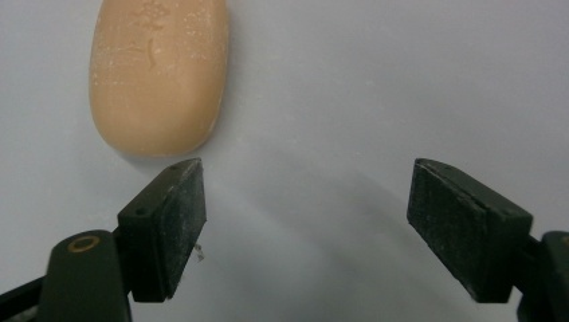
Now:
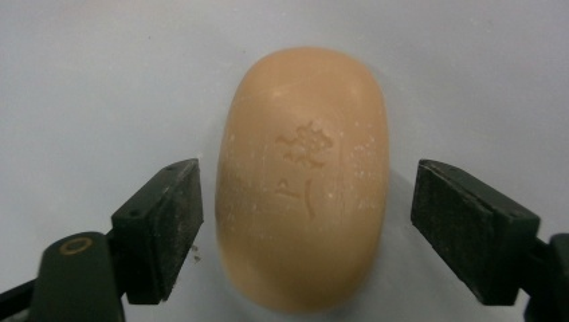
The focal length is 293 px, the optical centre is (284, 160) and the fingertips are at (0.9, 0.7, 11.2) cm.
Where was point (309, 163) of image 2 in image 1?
[152, 27]
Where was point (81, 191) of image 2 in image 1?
out of view
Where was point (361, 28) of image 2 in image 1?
out of view
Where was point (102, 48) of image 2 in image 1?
out of view
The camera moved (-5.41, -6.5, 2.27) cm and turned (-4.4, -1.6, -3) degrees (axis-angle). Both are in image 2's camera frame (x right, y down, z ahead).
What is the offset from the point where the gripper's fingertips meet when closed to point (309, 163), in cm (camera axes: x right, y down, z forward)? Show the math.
Match in image 1: (152, 27)
Lens distortion: small
With the camera's turn undone = (152, 27) rotated by (4.4, 1.6, 3) degrees = (165, -6)
Parallax in y = -6 - 163 = -169 px
Pixels from centre = -6 - 160 = -166 px
Depth = (focal length * move down - pixels from centre * move ahead) / parallax = (293 * (-6.5) - (-166) * 2.27) / (-169) = (-1904.5 - (-376.82)) / (-169) = -1527.68 / (-169) = 9.0 cm
Right of the camera = (x - centre x) * depth / focal length = (309 - 284) * 9.0 / 293 = 0.8 cm
Down from the camera = (y - centre y) * depth / focal length = (163 - 160) * 9.0 / 293 = 0.1 cm
Offset = (right, down, depth) - fingertips = (0.8, 0.1, 9.0) - (0.9, 0.7, 11.2) = (-0.1, -0.6, -2.2) cm
If I closed now, would that point be between the fingertips? maybe
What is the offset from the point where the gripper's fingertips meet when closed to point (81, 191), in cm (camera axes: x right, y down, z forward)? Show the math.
Match in image 1: out of view, so can't triangulate
Depth by eye ~ 12.2 cm
Right of the camera = (x - centre x) * depth / focal length = (81 - 284) * 12.2 / 293 = -8.5 cm
Down from the camera = (y - centre y) * depth / focal length = (191 - 160) * 12.2 / 293 = 1.3 cm
Offset = (right, down, depth) - fingertips = (-8.5, 1.3, 12.2) - (0.9, 0.7, 11.2) = (-9.4, 0.6, 1.0) cm
If I closed now, would that point be between the fingertips? no
